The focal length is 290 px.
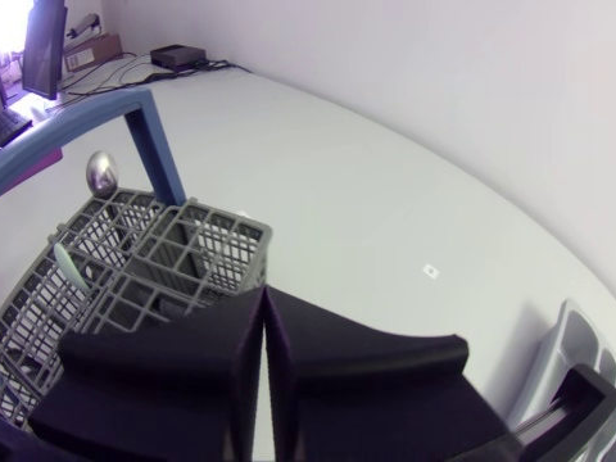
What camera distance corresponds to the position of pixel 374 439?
34 millimetres

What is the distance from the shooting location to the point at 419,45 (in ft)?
1.381

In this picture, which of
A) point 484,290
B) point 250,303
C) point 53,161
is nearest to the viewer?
point 250,303

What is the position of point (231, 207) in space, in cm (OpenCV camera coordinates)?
(-9.6, -3.0, 35.8)

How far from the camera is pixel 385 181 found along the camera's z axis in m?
0.426

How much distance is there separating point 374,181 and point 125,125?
0.511 metres

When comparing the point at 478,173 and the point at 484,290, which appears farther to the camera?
the point at 478,173

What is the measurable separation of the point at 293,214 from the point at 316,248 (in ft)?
0.190

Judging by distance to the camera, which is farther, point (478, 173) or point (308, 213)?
point (478, 173)

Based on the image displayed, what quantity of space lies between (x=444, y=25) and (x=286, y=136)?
0.355 meters

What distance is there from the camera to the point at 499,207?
0.418 meters

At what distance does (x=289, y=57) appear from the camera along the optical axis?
636 mm

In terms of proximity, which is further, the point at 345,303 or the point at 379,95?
the point at 379,95

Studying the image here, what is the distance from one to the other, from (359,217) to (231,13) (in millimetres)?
743

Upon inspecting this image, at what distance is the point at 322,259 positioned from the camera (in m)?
0.317

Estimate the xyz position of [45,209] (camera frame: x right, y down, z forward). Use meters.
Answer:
(-0.402, -0.028, 0.316)

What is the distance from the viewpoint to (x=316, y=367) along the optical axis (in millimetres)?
42

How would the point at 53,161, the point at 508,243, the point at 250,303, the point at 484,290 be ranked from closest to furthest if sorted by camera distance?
the point at 250,303, the point at 484,290, the point at 508,243, the point at 53,161

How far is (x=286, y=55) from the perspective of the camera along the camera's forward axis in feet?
2.105

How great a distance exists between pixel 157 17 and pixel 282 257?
4.422 feet

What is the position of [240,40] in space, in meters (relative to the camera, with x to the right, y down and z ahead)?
(-0.182, -0.561, 0.710)

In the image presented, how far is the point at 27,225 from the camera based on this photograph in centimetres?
29.0

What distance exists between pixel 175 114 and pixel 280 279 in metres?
0.455
